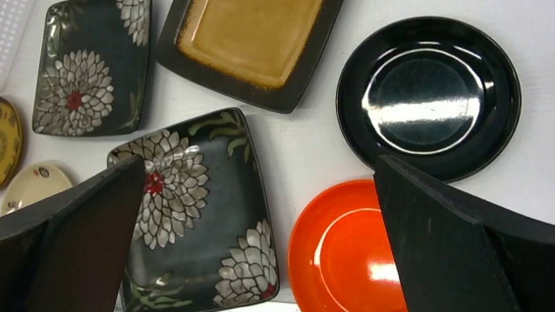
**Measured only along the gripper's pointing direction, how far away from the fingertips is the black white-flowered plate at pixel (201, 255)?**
7.1cm

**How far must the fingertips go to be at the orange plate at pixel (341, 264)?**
24.4cm

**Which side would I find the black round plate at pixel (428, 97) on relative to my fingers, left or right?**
right

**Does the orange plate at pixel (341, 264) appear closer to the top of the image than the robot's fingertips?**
no

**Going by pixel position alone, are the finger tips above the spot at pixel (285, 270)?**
yes

